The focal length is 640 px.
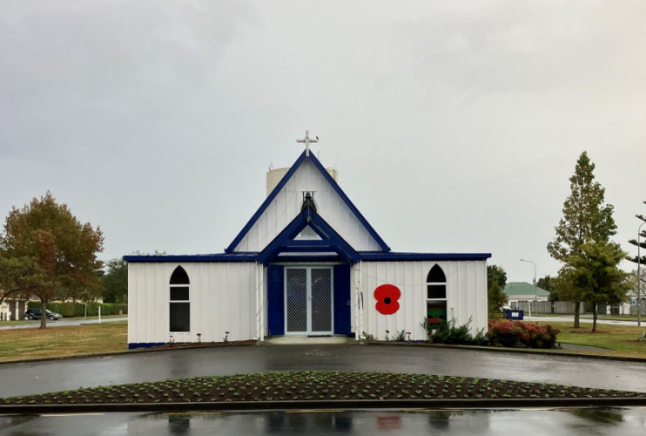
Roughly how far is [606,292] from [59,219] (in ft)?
123

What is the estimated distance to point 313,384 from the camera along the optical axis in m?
13.0

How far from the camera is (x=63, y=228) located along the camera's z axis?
4694 centimetres

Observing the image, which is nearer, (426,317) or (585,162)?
(426,317)

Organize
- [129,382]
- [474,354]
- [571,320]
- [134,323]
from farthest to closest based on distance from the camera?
[571,320], [134,323], [474,354], [129,382]

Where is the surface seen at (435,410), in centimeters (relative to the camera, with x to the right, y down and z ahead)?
(199, 338, 1130)

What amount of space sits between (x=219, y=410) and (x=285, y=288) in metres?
12.7

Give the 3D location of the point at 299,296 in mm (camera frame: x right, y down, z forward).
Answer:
(-900, 2961, 24094)

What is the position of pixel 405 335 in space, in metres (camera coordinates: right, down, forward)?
(2.96, 4.21, 23.05)

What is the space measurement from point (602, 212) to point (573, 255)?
4.82 m

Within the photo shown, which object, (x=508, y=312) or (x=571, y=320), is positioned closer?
(x=508, y=312)

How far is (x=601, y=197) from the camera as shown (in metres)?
40.0

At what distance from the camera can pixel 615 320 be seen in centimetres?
5675

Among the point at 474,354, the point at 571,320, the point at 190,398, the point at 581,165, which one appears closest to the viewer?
the point at 190,398

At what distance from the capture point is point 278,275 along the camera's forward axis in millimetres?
23859

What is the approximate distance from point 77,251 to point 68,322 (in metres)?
14.9

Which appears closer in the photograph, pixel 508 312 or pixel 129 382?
pixel 129 382

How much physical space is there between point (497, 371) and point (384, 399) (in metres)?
5.16

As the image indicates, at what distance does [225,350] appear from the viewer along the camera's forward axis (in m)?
20.3

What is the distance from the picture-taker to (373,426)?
391 inches

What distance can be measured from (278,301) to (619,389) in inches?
517

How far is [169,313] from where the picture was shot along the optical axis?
23.1 m

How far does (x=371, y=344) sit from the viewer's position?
21.9 meters
